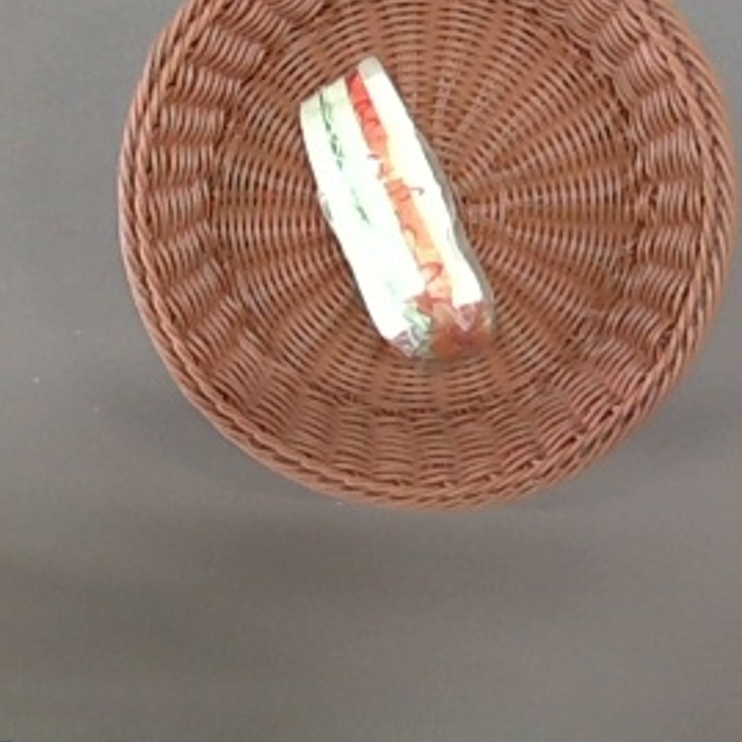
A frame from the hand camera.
- If the round reddish-brown wicker basket near x=635, y=357 were pushed directly toward the centre of the photo, which way would it move in the image, right or left?
- Left
- Cropping away the half of the image without the part of the round reddish-brown wicker basket near x=635, y=357, which half would be kept, left or right?
- Right
